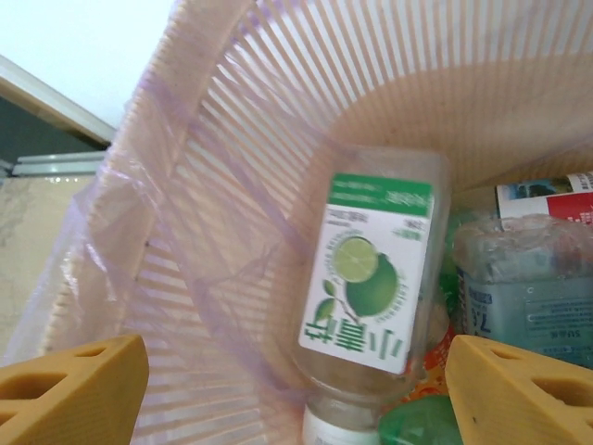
Question: If something were placed exactly halfway between the white-green lime-label bottle at x=371, y=278 and the blue-label bottle at x=523, y=287, would it appear to the right of the white-green lime-label bottle at x=371, y=278?
Answer: Yes.

Question: Which direction, as seen by the camera, would carry the white-green lime-label bottle at x=371, y=278 toward the blue-label bottle at x=523, y=287 rather than away from it: right or left?
Answer: Right.

